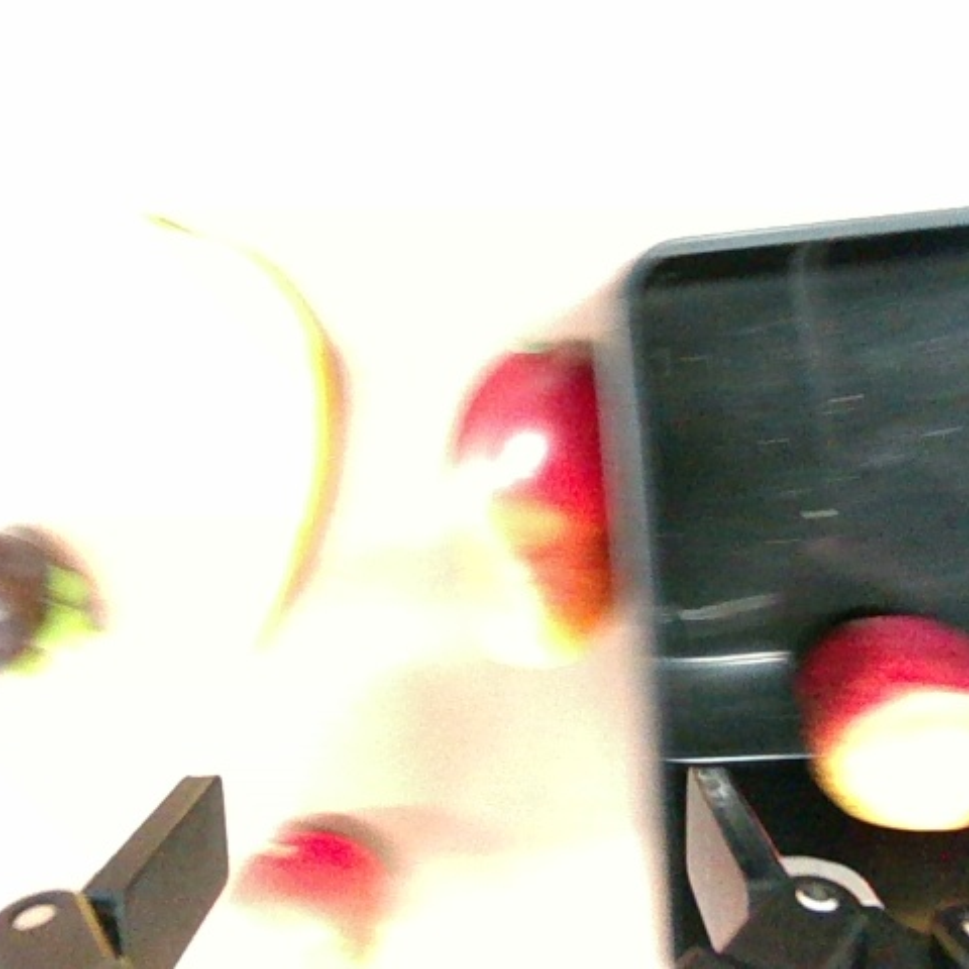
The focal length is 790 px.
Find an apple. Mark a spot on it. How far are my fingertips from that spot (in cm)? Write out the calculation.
Where the fingertips would meet: at (461, 789), depth: about 16.4 cm
Apple: at (923, 725), depth: about 25.7 cm
Ahead = object depth - fingertip depth = 25.7 - 16.4 = 9.3 cm
Right of the fingertips: about 14.7 cm
Down from the fingertips: about 1.5 cm
Distance = sqrt(ahead^2 + right^2 + down^2) = sqrt(9.3^2 + 14.7^2 + 1.5^2) = 17.5 cm
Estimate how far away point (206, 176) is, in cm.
27.7
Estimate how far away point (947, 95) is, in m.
0.25
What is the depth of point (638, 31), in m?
0.25
